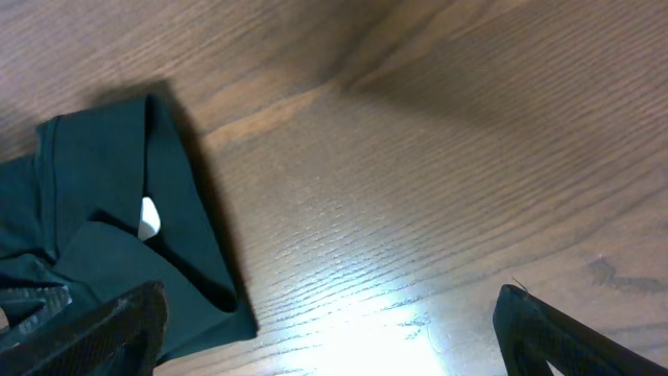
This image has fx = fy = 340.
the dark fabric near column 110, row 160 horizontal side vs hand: left
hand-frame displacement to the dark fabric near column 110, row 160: 0.177 m to the left, 0.021 m down, 0.180 m forward
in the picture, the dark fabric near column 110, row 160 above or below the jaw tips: above
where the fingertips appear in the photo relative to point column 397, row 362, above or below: above
